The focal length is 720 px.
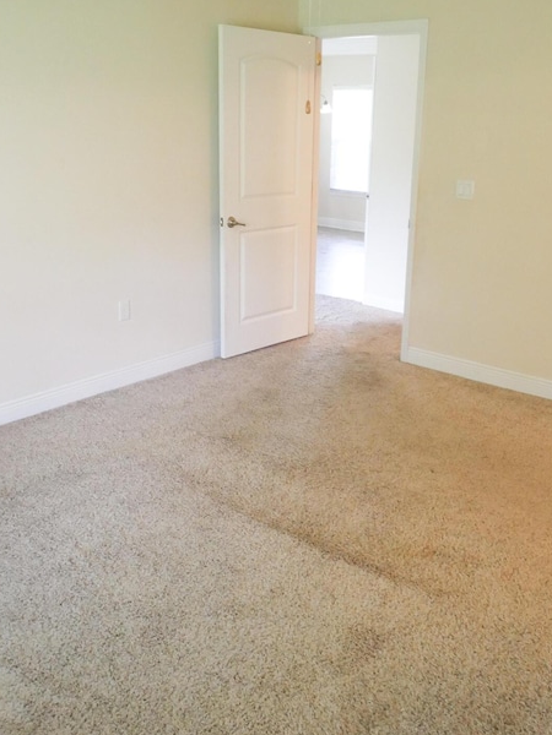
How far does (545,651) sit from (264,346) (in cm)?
319

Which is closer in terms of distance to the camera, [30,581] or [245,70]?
[30,581]

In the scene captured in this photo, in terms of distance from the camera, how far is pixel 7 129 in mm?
3566

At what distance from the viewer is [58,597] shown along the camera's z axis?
8.42 ft

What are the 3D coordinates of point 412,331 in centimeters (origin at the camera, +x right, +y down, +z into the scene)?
(93, -25, 489)

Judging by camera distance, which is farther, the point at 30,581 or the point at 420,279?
the point at 420,279

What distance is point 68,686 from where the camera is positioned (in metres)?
2.18

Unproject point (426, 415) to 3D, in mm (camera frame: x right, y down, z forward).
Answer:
(854, 273, 4104)

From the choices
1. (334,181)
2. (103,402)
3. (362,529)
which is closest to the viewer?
(362,529)

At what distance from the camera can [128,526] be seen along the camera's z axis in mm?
2989

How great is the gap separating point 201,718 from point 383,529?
115cm

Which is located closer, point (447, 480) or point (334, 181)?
point (447, 480)

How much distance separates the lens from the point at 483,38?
4.11 metres

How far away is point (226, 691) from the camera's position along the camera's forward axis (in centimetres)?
216

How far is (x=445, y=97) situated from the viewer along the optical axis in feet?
14.3

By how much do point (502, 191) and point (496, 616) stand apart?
2683 millimetres

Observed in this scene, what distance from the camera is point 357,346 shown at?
5274 millimetres

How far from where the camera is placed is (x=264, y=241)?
492 cm

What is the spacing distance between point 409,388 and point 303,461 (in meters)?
1.22

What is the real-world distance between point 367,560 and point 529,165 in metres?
2.59

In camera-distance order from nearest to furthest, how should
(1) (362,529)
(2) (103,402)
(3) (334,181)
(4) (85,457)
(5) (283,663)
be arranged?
(5) (283,663) < (1) (362,529) < (4) (85,457) < (2) (103,402) < (3) (334,181)

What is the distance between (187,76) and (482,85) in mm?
1770

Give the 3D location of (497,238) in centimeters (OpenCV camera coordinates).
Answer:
(135, -79, 435)
